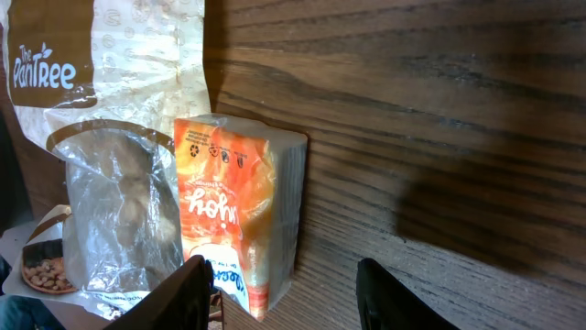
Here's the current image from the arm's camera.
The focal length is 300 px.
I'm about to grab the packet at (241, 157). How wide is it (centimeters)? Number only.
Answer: 5.0
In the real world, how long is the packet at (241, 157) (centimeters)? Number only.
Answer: 7.0
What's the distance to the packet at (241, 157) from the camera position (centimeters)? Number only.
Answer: 10.1
